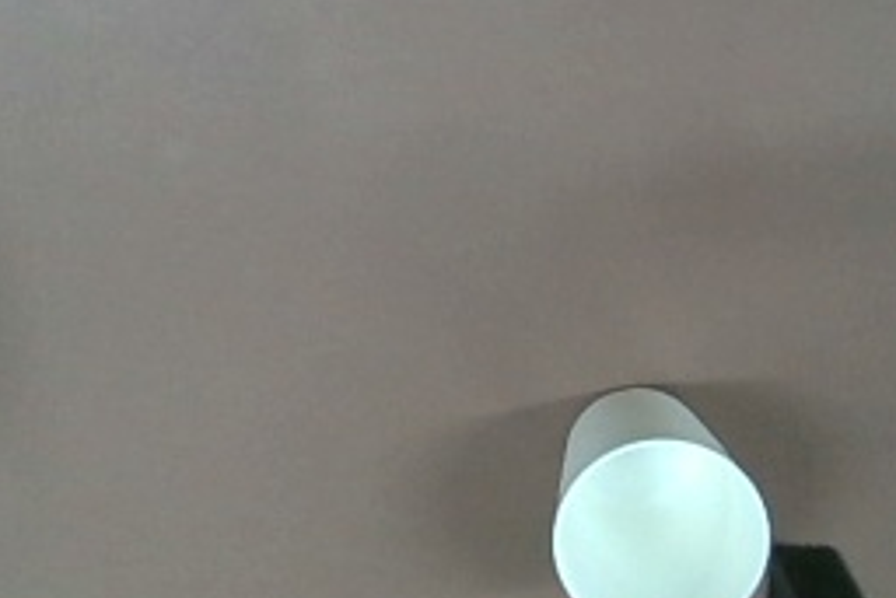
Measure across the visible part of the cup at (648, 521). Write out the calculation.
Physical span ≈ 7.5 cm
Opposite edges: (567, 592), (726, 454)
Span in pixels = √((726 − 567)² + (592 − 454)²) = 211 px
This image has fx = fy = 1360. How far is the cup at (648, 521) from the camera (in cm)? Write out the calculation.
Depth = focal length × physical span ÷ span in pixels = 1360 × 7.5 ÷ 211 = 48.3 cm
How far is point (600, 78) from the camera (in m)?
0.544
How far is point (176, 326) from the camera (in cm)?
56.4
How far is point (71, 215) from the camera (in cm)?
55.9
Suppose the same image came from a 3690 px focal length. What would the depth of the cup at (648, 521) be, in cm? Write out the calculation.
Depth = focal length × physical span ÷ span in pixels = 3690 × 7.5 ÷ 211 = 131.2 cm
